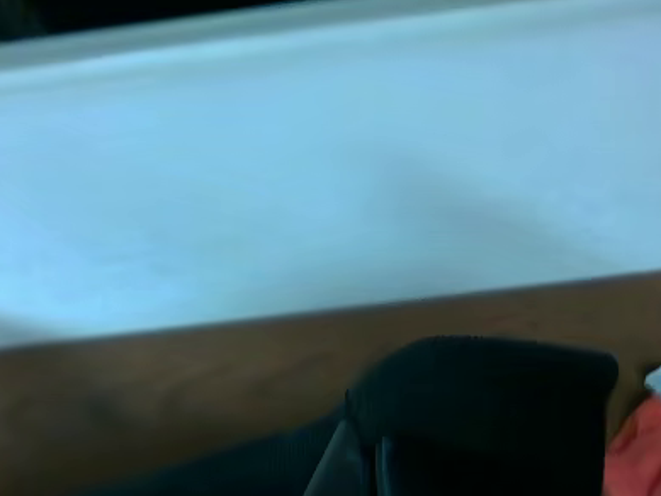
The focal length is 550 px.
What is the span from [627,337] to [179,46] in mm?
576

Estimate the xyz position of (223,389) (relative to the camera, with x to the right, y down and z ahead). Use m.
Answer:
(-0.128, 0.171, 0.672)

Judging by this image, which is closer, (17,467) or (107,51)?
(107,51)

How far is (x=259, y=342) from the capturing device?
2.337 ft

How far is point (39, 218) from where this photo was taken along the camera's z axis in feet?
1.983

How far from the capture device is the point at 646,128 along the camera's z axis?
20.91 inches

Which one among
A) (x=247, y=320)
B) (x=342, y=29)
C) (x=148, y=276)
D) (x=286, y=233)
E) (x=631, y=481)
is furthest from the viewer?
(x=247, y=320)

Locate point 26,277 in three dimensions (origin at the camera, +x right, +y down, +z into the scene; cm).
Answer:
(-35.6, 3.5, 67.2)

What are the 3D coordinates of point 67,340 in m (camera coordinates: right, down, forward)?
(-0.353, 0.125, 0.765)

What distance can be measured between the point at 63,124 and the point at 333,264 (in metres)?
0.316

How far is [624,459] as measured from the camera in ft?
1.676

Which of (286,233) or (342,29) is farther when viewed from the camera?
(286,233)

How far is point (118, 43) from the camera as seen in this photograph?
19.05 inches

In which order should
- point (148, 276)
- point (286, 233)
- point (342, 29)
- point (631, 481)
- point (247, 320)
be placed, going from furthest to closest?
point (247, 320)
point (148, 276)
point (286, 233)
point (631, 481)
point (342, 29)

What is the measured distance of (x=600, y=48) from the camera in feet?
1.542

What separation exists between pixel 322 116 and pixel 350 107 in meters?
0.028

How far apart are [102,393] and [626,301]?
26.05 inches

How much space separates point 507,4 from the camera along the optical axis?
17.50 inches

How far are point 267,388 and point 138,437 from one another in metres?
0.156

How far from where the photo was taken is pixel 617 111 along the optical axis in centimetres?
51.6

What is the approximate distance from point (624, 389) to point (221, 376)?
47.0 cm

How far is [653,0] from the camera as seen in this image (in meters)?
0.439

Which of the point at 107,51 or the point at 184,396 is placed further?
the point at 184,396
